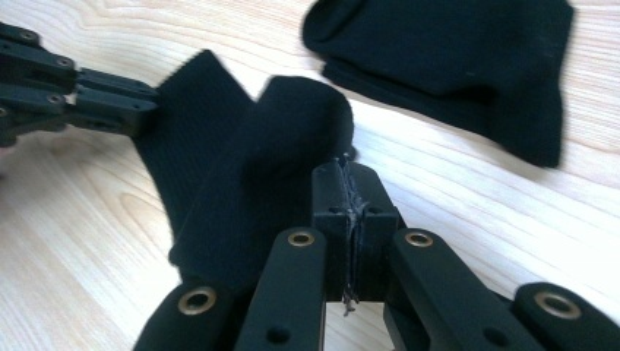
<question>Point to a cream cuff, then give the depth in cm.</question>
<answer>I can't see the cream cuff here.</answer>
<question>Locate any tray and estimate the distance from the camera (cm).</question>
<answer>I can't find the tray in this picture.</answer>
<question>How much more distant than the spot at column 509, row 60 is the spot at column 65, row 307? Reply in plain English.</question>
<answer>Roughly 2.7 cm.</answer>
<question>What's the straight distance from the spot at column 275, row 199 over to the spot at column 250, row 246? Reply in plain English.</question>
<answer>Straight line: 2.4 cm.</answer>
